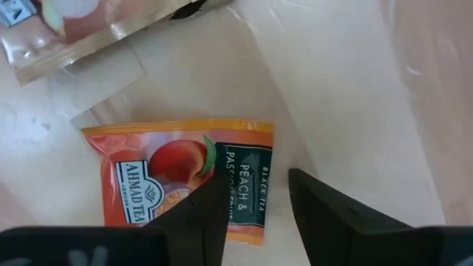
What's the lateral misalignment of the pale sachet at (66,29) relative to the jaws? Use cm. left 6.4
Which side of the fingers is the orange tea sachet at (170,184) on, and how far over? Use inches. left 1.4
